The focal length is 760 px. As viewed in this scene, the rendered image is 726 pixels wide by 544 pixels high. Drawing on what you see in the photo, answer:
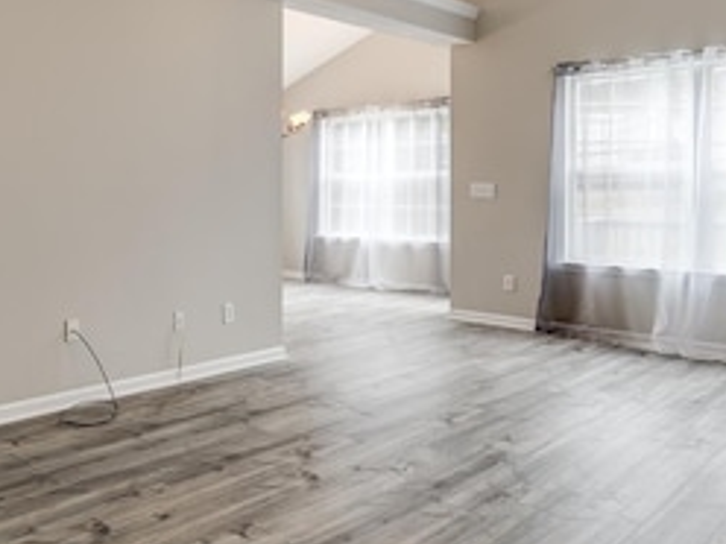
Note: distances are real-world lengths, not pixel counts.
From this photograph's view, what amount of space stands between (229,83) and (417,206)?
411 cm

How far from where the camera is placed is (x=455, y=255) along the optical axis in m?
6.75

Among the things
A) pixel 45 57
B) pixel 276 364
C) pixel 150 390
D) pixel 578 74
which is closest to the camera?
pixel 45 57

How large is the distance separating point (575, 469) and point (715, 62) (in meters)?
3.36

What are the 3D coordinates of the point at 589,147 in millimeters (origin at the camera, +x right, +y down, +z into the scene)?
(1655, -959, 5930)

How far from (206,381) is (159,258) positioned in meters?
0.77

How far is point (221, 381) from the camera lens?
445 cm

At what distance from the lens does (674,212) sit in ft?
18.5

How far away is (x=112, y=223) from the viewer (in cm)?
395

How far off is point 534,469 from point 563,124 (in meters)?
3.45

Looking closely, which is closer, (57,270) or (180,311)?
(57,270)

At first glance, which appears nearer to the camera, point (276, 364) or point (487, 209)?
point (276, 364)

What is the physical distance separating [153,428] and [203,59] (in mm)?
2134

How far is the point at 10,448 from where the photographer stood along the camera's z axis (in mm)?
3198

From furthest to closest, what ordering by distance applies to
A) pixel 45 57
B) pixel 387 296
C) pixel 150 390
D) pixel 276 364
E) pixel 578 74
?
1. pixel 387 296
2. pixel 578 74
3. pixel 276 364
4. pixel 150 390
5. pixel 45 57

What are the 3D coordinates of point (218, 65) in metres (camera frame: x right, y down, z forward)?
(-0.89, -1.25, 4.43)

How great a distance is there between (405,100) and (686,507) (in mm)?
5998

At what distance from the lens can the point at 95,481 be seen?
2.91 metres

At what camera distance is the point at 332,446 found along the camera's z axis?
344 centimetres

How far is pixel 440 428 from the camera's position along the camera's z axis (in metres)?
3.74

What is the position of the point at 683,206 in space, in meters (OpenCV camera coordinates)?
(2.16, -0.48, 5.57)

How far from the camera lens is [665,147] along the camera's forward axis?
5600mm

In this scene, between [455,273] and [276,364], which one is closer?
[276,364]
